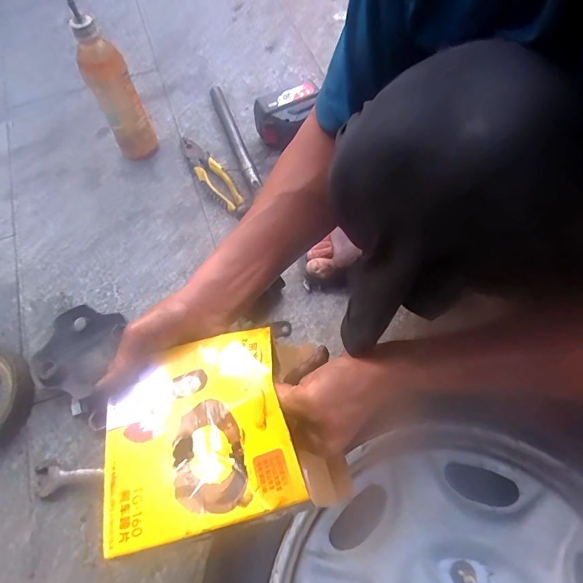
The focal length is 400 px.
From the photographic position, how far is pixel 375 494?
428 mm

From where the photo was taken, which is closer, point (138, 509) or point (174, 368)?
point (138, 509)

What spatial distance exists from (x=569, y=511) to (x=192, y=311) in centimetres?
43.0

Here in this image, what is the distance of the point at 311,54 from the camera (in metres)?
0.79

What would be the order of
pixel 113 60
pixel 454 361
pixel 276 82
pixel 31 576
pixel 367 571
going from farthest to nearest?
pixel 276 82 → pixel 113 60 → pixel 31 576 → pixel 367 571 → pixel 454 361

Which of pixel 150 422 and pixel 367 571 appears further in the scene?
pixel 367 571

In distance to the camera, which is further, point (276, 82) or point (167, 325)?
point (276, 82)

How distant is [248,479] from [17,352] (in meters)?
0.44

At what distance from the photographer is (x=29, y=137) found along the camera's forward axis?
0.71 m

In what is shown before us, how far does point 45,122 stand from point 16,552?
0.67 meters

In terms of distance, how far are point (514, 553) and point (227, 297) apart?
0.38m

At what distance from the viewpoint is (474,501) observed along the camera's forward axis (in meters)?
0.42

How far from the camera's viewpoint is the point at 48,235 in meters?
0.64

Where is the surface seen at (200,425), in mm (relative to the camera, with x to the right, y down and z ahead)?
(-74, 109, 324)

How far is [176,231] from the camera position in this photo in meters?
0.63

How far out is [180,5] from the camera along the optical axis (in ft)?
2.93

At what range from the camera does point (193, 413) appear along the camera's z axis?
330 millimetres

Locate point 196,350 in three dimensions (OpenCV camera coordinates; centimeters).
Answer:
(-8.6, 5.3, 35.9)

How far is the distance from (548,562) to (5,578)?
1.898ft

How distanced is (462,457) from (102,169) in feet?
2.27

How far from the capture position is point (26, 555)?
45.2cm

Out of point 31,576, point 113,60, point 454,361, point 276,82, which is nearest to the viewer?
point 454,361

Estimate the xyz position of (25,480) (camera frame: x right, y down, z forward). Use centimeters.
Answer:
(-32.3, 23.0, 48.2)
